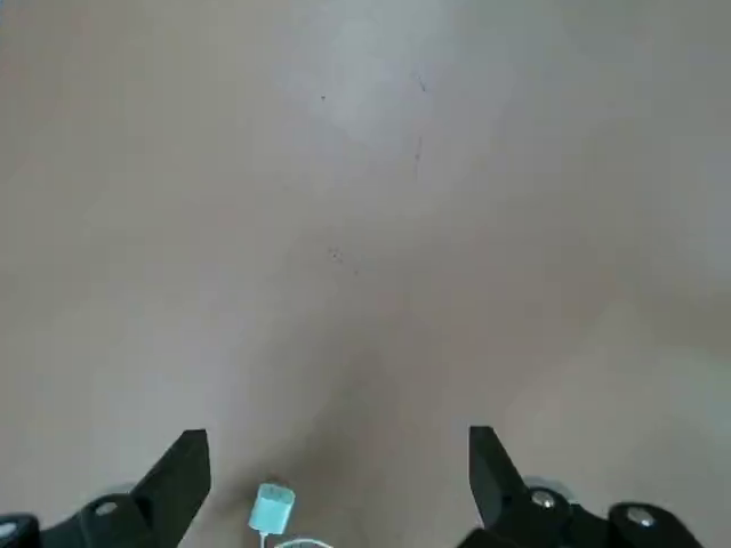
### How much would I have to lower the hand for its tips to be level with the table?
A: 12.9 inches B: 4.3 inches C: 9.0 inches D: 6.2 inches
A

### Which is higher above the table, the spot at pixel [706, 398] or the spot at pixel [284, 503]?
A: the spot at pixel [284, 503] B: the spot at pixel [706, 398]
A

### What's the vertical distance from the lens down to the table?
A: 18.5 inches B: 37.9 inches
A

